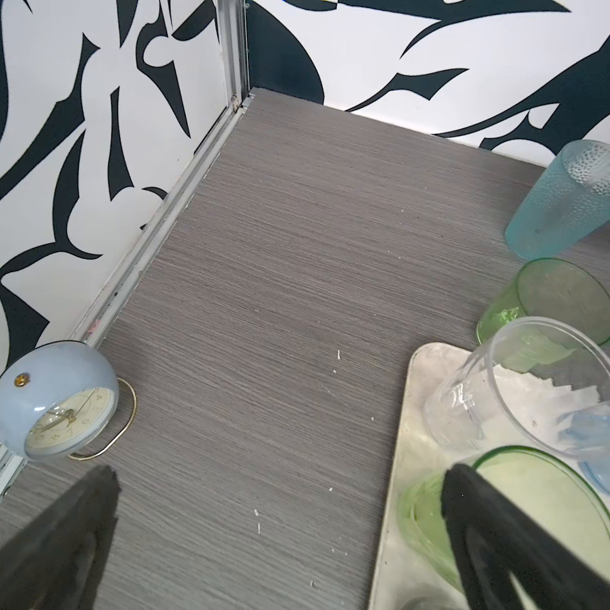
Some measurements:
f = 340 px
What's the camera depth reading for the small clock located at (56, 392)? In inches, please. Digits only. 10.0
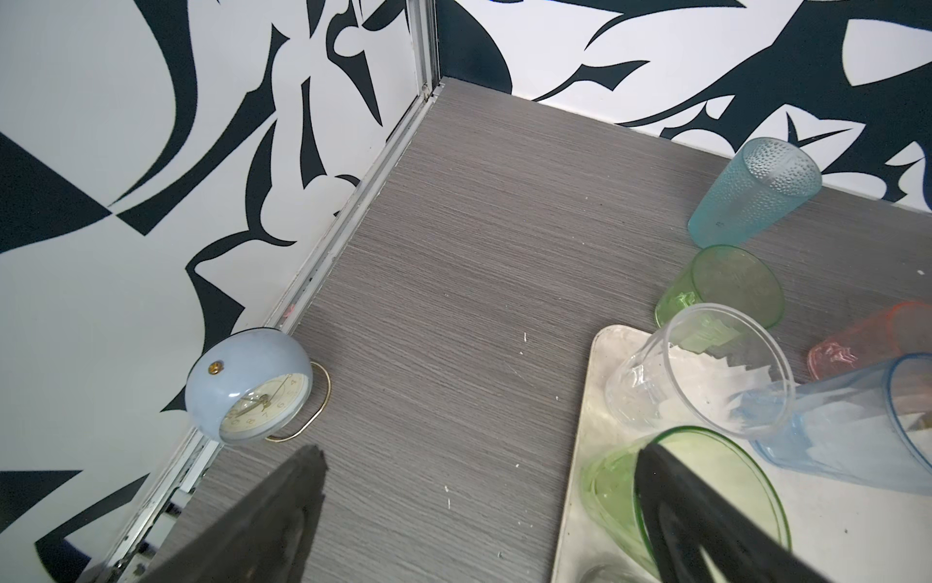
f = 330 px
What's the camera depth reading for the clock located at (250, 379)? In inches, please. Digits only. 9.7
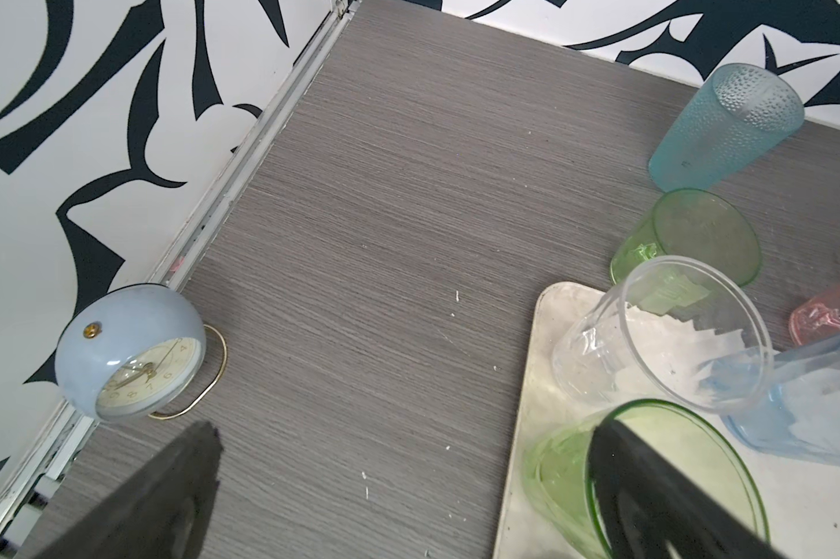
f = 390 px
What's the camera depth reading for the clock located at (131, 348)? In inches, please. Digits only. 9.8
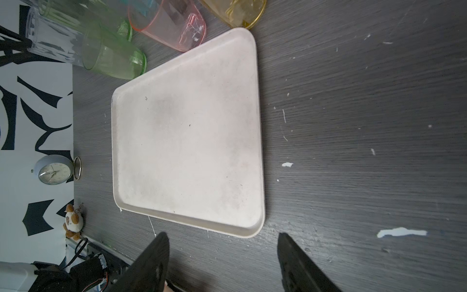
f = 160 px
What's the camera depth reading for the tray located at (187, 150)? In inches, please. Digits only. 11.3
